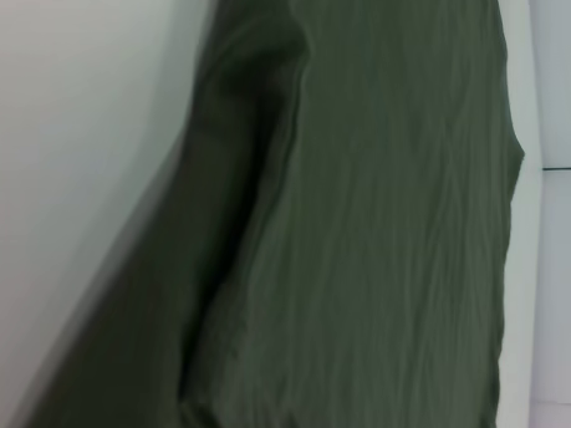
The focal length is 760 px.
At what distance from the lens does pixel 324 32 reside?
9.92 inches

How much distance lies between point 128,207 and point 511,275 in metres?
0.673

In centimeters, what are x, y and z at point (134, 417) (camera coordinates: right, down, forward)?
(-2.8, 3.7, 14.1)

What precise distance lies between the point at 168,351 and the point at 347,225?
0.136 m

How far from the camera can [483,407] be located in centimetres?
56.5

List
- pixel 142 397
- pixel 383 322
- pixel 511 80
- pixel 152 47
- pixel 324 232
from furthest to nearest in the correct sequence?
1. pixel 511 80
2. pixel 383 322
3. pixel 324 232
4. pixel 152 47
5. pixel 142 397

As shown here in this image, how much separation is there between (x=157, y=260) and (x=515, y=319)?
2.341 feet

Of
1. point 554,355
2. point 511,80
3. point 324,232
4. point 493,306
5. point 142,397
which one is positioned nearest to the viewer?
point 142,397

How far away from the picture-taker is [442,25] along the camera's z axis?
0.430m

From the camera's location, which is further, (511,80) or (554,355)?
(554,355)

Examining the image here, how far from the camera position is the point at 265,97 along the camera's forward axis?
184mm

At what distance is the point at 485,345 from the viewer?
0.582 meters

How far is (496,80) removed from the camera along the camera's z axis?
63.0 centimetres

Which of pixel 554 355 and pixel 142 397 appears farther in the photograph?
pixel 554 355

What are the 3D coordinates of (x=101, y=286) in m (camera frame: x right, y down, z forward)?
(-0.036, 0.014, 0.149)

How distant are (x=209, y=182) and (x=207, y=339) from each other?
0.036 m

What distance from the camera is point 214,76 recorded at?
0.183 meters

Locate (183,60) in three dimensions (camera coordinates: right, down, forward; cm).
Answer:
(-2.4, -3.6, 17.7)

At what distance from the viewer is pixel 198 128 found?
17.7cm

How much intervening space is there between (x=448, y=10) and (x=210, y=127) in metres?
0.311

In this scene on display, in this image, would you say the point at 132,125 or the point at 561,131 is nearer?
the point at 132,125

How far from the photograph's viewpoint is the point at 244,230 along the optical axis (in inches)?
6.85

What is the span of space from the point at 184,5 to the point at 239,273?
0.065 metres
